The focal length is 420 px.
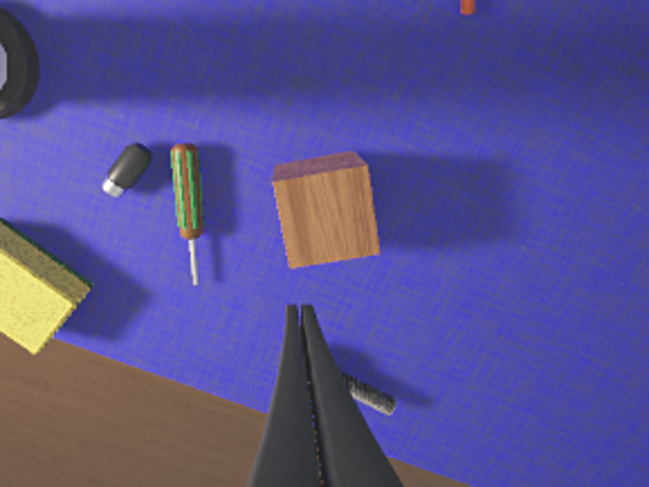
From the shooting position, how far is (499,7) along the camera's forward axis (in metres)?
0.309

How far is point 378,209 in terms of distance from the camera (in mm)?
356

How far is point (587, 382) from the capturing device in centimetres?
43.6

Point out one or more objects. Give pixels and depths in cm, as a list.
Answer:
- block (326,209): 28.6 cm
- plug (126,169): 30.0 cm
- sponge (14,283): 31.0 cm
- screwdriver (189,196): 31.6 cm

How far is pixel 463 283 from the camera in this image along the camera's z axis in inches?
15.29

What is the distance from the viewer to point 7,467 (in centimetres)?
142.3
